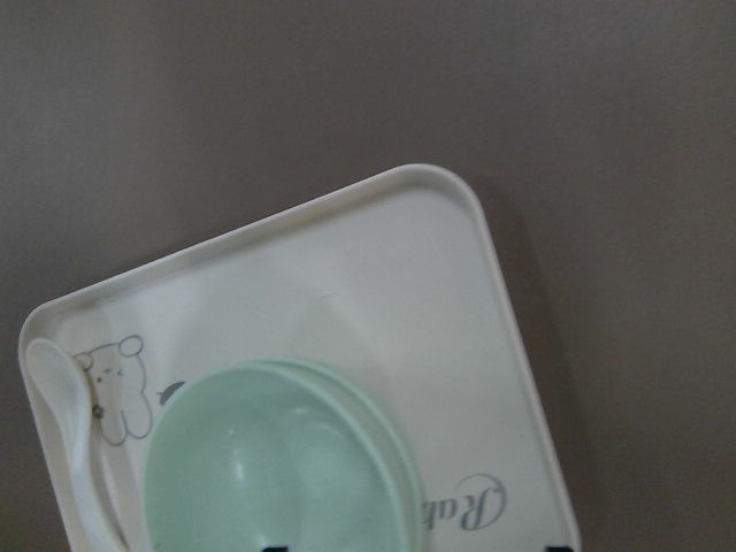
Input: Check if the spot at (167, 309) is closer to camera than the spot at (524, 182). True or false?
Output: false
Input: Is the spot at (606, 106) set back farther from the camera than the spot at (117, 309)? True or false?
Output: false
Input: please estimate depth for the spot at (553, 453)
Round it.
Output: 25 centimeters.
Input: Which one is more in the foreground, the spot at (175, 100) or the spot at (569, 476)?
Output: The closer one is the spot at (569, 476).
